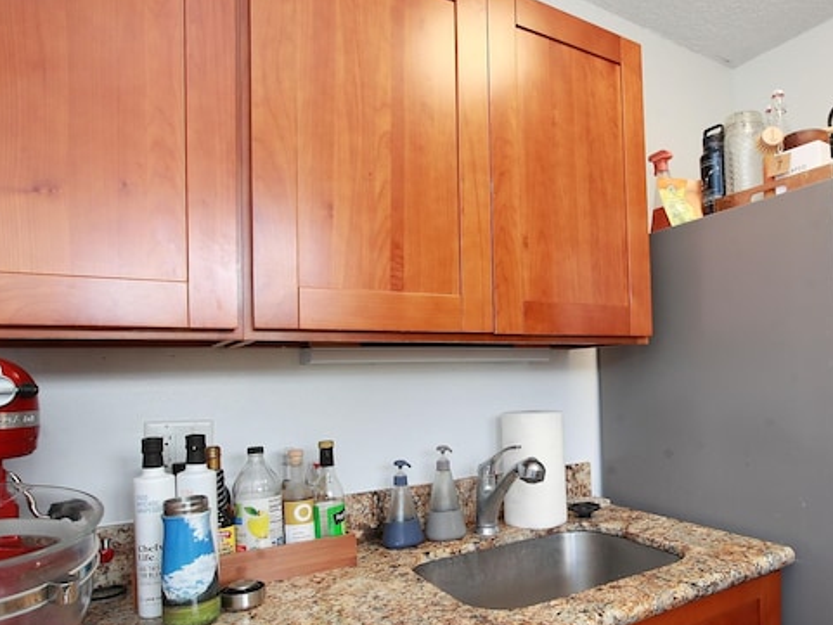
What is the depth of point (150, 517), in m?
0.958
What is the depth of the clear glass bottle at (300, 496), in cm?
117.9
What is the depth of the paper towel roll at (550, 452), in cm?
145.7
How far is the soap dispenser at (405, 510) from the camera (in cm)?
132.7
